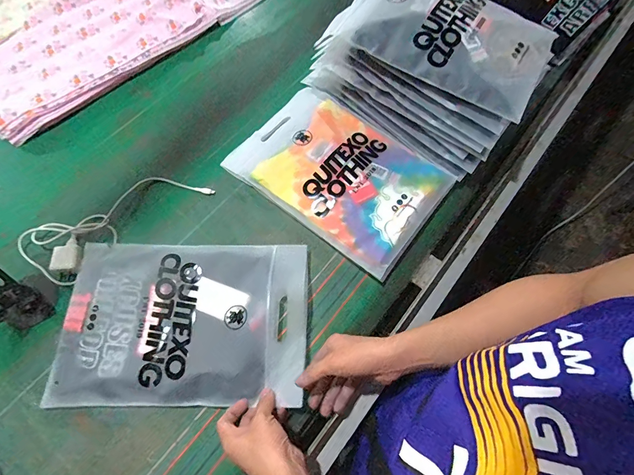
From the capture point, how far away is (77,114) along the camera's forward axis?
0.69 metres

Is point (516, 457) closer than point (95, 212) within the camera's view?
Yes

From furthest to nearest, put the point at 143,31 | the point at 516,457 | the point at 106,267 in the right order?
the point at 143,31 → the point at 106,267 → the point at 516,457

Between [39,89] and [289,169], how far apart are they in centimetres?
51.4

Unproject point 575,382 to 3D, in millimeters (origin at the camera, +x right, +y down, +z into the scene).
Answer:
(174, 97, 234)

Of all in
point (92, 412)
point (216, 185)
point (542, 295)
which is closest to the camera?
point (542, 295)

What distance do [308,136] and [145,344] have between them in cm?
43.6

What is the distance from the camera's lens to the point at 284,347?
514 millimetres

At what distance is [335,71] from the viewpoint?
2.098 ft

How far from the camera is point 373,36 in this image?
553 millimetres

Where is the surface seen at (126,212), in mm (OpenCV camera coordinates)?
(-334, -43, 613)

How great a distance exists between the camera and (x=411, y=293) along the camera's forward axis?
1.942 feet

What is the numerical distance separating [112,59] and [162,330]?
566mm

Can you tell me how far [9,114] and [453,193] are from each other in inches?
32.65

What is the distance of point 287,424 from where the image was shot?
1.664 feet

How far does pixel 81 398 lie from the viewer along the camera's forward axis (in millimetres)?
492

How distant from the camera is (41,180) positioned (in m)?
0.64

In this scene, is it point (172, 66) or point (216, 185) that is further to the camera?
point (172, 66)

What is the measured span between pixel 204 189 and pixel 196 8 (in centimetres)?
44.2

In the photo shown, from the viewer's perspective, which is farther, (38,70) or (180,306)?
(38,70)

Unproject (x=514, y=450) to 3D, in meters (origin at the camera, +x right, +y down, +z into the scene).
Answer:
(0.146, 0.157, 0.257)

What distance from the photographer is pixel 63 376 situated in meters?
0.50

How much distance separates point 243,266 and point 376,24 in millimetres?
440
